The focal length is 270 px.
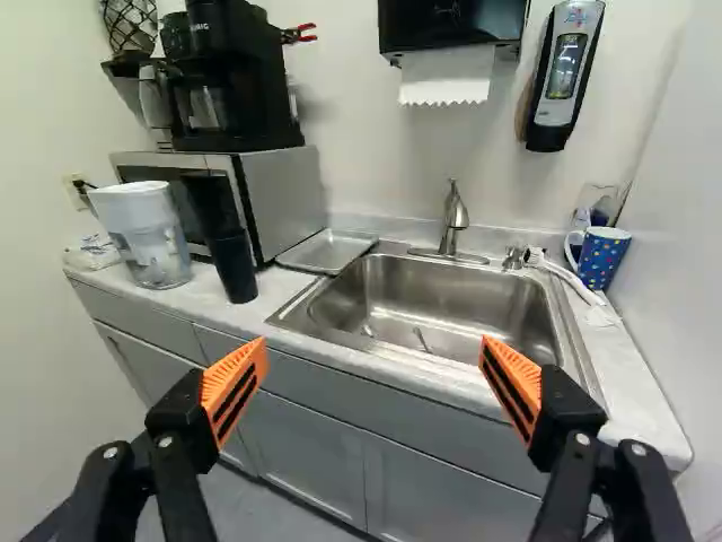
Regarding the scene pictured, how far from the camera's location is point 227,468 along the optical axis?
1.07 metres

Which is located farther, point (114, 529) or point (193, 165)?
point (193, 165)

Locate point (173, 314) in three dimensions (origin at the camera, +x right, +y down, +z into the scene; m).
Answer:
(-0.493, 0.076, 0.661)

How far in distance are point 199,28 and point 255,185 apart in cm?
33.5

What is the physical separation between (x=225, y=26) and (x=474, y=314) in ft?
3.16

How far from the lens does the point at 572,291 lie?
0.67 metres

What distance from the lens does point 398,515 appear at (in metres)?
0.72

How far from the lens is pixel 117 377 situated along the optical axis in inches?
41.04

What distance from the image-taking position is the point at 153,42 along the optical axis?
0.84 meters

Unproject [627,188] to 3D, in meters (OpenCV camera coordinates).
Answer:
(0.655, -0.245, 0.668)

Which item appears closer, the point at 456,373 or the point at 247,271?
the point at 456,373

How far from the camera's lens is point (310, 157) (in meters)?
0.89

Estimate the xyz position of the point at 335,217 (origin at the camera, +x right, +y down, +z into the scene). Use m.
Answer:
(-0.141, -0.259, 1.048)

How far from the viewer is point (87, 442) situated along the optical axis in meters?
0.97

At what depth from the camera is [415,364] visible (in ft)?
1.56

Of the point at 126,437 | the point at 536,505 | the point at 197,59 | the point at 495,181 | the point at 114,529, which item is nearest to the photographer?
the point at 114,529

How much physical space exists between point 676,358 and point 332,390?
0.58 metres

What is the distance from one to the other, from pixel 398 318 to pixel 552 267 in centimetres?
47.5

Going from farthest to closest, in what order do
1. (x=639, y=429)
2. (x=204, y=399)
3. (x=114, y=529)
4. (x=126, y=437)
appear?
(x=126, y=437)
(x=639, y=429)
(x=204, y=399)
(x=114, y=529)

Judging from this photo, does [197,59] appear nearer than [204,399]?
No

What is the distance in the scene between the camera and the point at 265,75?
0.69 metres

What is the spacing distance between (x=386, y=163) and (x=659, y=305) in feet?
2.57

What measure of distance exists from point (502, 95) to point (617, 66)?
0.820ft
